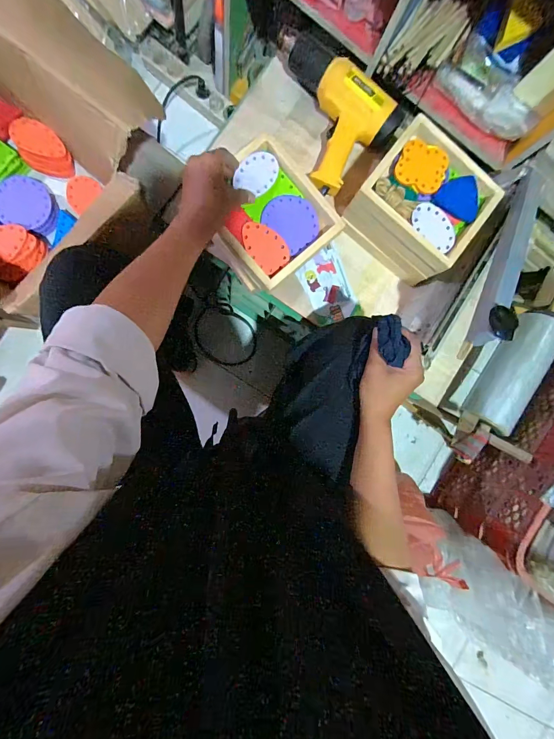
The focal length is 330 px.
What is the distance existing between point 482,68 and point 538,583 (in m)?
0.952

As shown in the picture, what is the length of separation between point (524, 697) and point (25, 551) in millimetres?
1648

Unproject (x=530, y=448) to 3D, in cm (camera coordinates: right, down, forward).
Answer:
(63.7, 20.0, 83.7)

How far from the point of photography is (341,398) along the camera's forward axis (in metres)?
0.482

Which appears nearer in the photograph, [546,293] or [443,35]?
[443,35]

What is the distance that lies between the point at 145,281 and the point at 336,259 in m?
0.375

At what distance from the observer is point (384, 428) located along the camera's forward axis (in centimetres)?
42.7

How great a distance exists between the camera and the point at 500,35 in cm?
51.0

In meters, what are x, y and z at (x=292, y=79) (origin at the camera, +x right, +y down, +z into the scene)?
(0.027, -0.507, 0.581)

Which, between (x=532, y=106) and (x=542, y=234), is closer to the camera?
(x=532, y=106)

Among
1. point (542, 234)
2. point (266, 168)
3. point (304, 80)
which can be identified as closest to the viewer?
point (266, 168)

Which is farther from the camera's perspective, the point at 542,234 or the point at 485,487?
the point at 485,487

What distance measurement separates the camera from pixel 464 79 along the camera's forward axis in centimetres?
56.4

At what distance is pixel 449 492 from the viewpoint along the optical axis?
3.124ft

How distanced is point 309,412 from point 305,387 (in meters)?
0.039

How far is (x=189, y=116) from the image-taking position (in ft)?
2.766

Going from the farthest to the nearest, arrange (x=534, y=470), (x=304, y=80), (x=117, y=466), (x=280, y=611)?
(x=534, y=470) > (x=304, y=80) > (x=280, y=611) > (x=117, y=466)

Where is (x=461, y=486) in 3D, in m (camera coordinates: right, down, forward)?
(0.516, 0.328, 0.929)

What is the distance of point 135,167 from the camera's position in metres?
0.619

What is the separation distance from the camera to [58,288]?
0.422 m

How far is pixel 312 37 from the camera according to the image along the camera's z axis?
21.34 inches

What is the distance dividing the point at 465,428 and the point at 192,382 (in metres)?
0.660

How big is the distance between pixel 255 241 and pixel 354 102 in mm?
301
